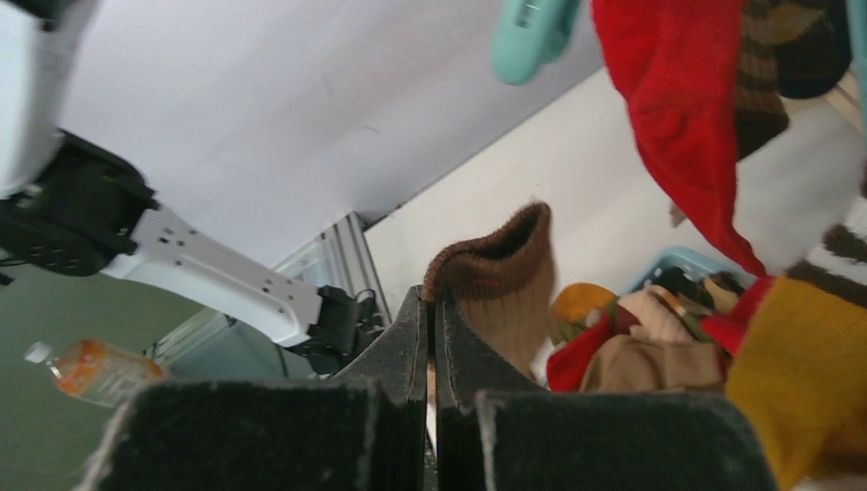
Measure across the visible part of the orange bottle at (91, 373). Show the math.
True span ≈ 9.4 cm
Edges: (82, 400), (103, 342)
Span in the image = √((103 − 82)² + (400 − 342)²) = 62 px
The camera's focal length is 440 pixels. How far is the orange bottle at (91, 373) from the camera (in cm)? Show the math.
Depth = focal length × true span / span in the image = 440 × 9.4 / 62 = 66.7 cm
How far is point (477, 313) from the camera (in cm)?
14.7
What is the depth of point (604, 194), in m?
0.57
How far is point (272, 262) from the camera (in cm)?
84.2
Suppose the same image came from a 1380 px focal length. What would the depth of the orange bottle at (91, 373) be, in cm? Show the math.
Depth = focal length × true span / span in the image = 1380 × 9.4 / 62 = 209.2 cm
